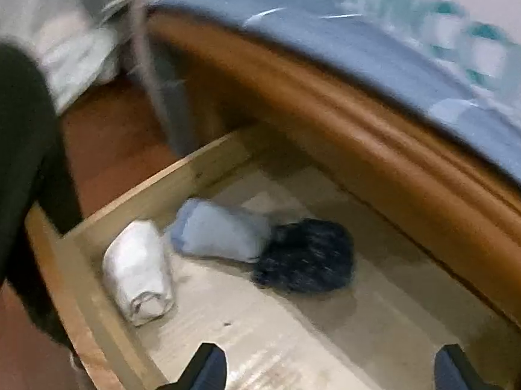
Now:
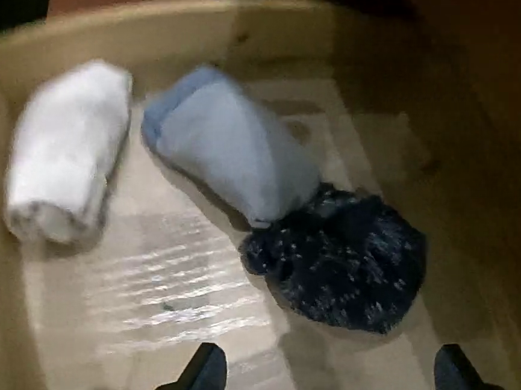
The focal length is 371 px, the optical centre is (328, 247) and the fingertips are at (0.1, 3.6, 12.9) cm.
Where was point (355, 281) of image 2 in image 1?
[309, 262]
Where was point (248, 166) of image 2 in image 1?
[233, 236]
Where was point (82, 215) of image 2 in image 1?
[164, 294]
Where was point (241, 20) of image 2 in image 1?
[193, 166]
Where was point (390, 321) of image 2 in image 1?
[340, 275]
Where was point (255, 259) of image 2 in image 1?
[260, 279]
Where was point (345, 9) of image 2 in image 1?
[241, 129]
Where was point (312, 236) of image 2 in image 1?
[279, 251]
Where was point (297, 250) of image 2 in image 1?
[275, 261]
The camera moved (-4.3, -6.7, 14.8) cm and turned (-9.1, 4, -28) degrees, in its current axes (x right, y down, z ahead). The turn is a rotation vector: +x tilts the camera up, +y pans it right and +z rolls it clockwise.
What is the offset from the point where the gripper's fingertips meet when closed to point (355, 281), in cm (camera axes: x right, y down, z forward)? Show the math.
In image 1: (309, 262)
Lens distortion: small
With the camera's turn undone = (309, 262) rotated by (9.1, -4, 28) degrees = (293, 188)
Disparity in y = 188 − 281 = -93 px
Pixels from centre = 188 − 247 = -59 px
Depth = (focal length × move down − pixels from centre × move ahead) ÷ disparity = (371 × (-6.7) − (-59) × 14.8) ÷ (-93) = (-2485.7 − (-873.2)) ÷ (-93) = -1612.5 ÷ (-93) = 17.3 cm
Right of the camera = (x − centre x) × depth ÷ focal length = (355 − 328) × 17.3 ÷ 371 = 1.3 cm
Down from the camera = (y − centre y) × depth ÷ focal length = (281 − 247) × 17.3 ÷ 371 = 1.6 cm
Offset = (right, down, depth) − fingertips = (1.3, 1.6, 17.3) − (0.1, 3.6, 12.9) = (1.2, -2.0, 4.4) cm
Is that point where the fingertips would close? no
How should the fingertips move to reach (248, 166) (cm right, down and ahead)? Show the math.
In image 1: (233, 236)
Lens distortion: small
With the camera's turn undone = (233, 236) rotated by (9.1, -4, 28) degrees = (235, 126)
Disparity in y = 126 − 166 = -40 px
Pixels from centre = 126 − 247 = -121 px
Depth = (focal length × move down − pixels from centre × move ahead) ÷ disparity = (371 × (-6.7) − (-121) × 14.8) ÷ (-40) = (-2485.7 − (-1790.8)) ÷ (-40) = -694.9 ÷ (-40) = 17.4 cm
Right of the camera ≈ -3.9 cm
Down from the camera ≈ -4.0 cm
Offset = (right, down, depth) − fingertips = (-3.9, -4.0, 17.4) − (0.1, 3.6, 12.9) = (-4.0, -7.6, 4.5) cm
Is that point where the fingertips would close? no
